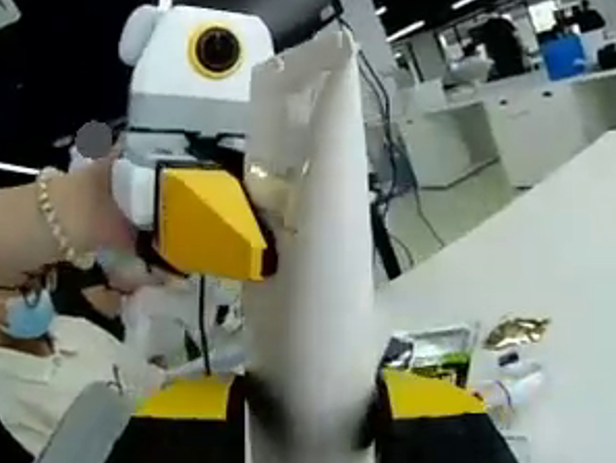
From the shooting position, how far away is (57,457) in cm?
25.1

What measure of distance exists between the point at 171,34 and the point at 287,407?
0.169 m

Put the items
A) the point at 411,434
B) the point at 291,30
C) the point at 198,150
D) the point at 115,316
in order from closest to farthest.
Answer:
the point at 411,434 → the point at 198,150 → the point at 291,30 → the point at 115,316

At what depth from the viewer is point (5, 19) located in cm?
226.8

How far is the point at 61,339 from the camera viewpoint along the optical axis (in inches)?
28.60

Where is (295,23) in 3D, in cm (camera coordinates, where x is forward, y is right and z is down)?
(63.9, -2.0, -32.7)

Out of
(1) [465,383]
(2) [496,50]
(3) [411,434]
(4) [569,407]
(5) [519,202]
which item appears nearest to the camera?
(3) [411,434]

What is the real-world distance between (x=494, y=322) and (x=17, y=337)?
751mm

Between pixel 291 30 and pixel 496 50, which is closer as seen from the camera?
pixel 291 30

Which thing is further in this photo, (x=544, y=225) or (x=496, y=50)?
(x=496, y=50)

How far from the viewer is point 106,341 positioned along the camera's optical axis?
0.828 m

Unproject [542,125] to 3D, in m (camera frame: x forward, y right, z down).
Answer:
(2.522, 1.538, -0.658)

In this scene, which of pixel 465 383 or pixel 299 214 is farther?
pixel 465 383

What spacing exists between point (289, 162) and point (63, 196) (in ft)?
0.767

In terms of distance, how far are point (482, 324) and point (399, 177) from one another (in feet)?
12.509

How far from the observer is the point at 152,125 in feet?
0.622

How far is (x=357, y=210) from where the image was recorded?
93mm

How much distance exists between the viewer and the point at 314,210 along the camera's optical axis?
9.1cm

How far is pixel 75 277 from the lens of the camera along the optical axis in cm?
143.2

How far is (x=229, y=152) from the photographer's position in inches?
7.87

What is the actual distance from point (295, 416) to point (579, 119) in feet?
9.262

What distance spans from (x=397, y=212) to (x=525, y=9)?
3907 mm

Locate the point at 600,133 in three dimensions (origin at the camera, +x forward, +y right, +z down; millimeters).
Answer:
(2355, 1912, -584)
